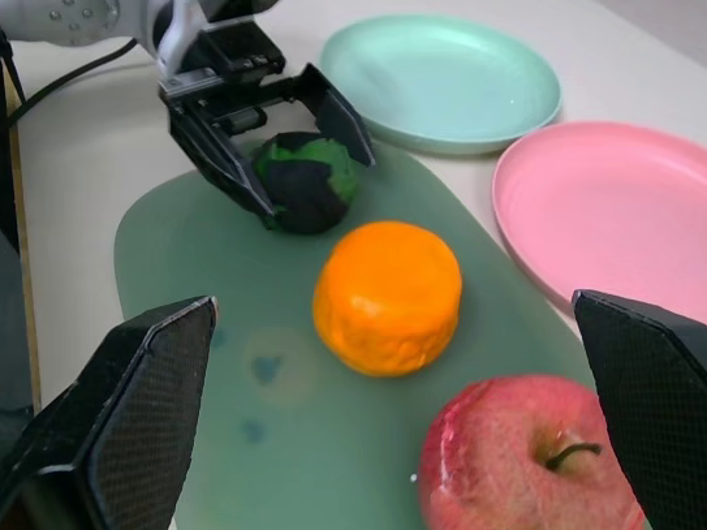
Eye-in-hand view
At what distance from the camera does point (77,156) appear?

I'd estimate 13.5 in.

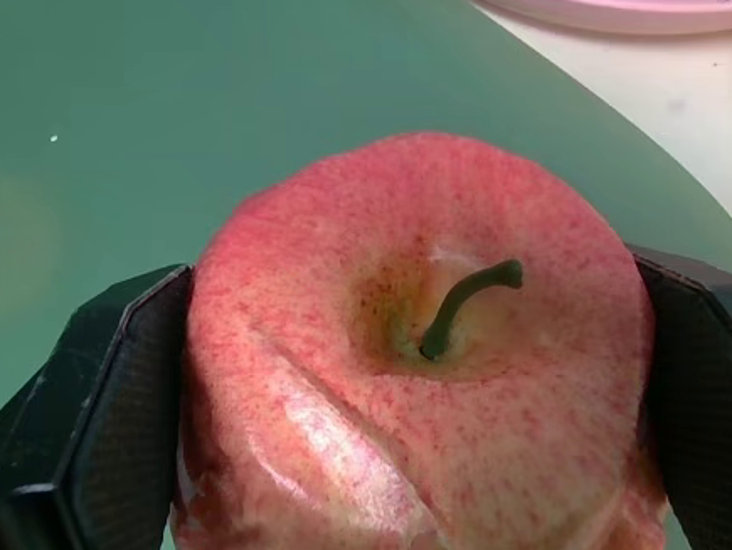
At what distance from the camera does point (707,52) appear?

I'd estimate 7.9 in.

